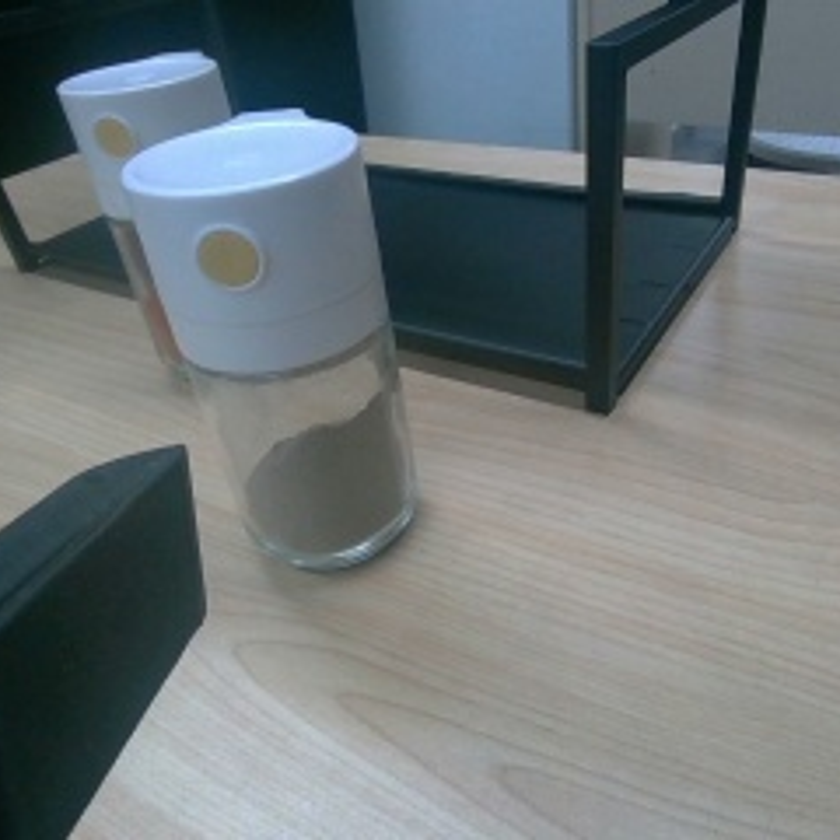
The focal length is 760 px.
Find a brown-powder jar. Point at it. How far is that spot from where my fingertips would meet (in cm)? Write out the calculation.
Where the fingertips would meet: at (553, 465), depth ≈ 11.2 cm
Brown-powder jar: at (285, 344), depth ≈ 20.4 cm
Forward = object depth − fingertip depth = 20.4 − 11.2 = 9.2 cm
Right of the fingertips ≈ -6.4 cm
Down from the fingertips ≈ -2.7 cm
Straight-line distance = √(forward² + right² + down²) = √(9.2² + (-6.4)² + (-2.7)²) = 11.5 cm
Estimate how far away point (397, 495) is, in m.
0.26
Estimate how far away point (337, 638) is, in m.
0.25
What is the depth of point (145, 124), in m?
0.29
